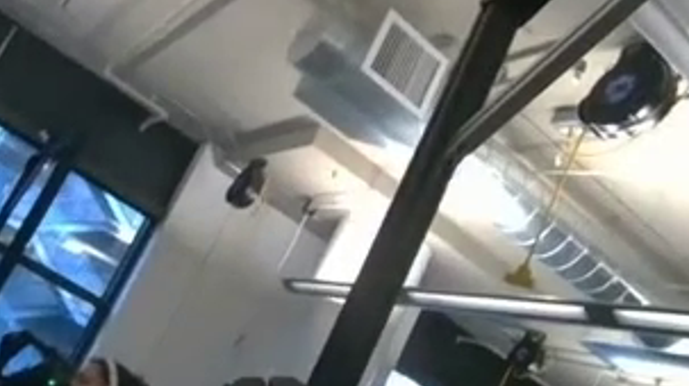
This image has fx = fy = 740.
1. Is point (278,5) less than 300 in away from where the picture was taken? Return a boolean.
true
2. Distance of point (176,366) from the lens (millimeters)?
4250
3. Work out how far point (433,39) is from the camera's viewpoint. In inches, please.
122.7
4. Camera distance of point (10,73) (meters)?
4.259
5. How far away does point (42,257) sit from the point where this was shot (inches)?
167.1
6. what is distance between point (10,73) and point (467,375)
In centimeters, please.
365.1
